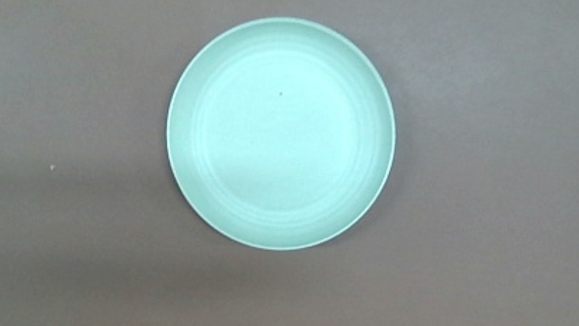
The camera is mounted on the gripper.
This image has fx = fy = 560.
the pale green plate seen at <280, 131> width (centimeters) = 22.7
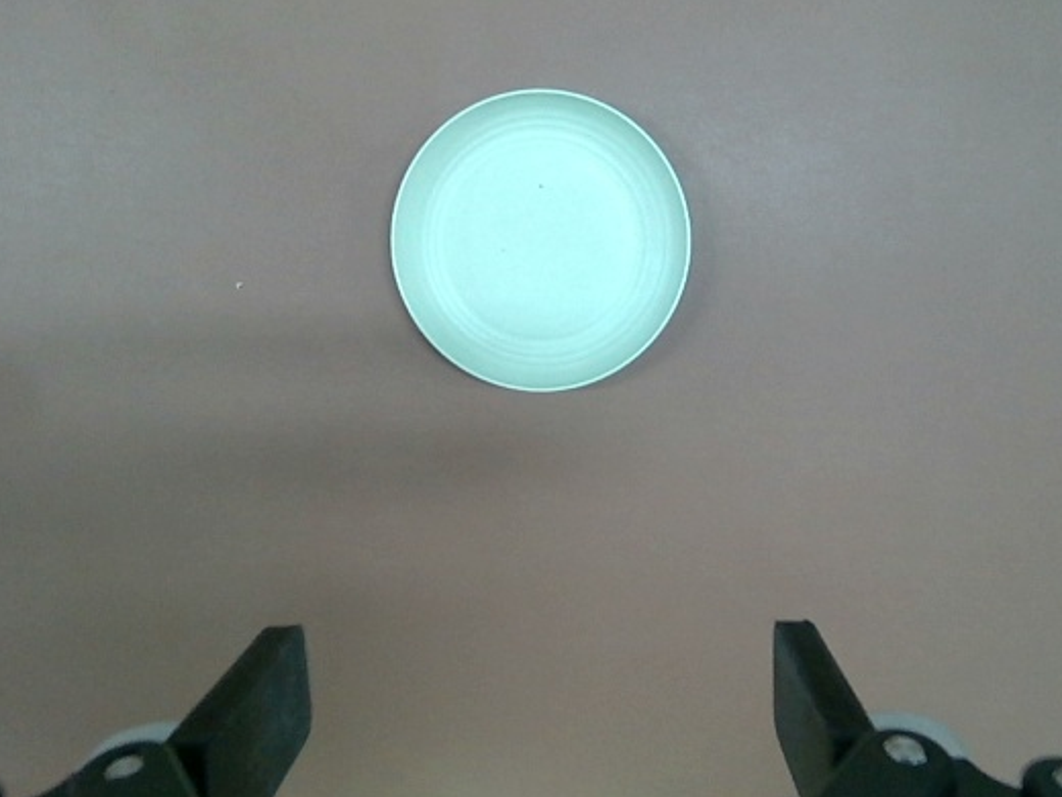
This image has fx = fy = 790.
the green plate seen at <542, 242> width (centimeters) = 22.9
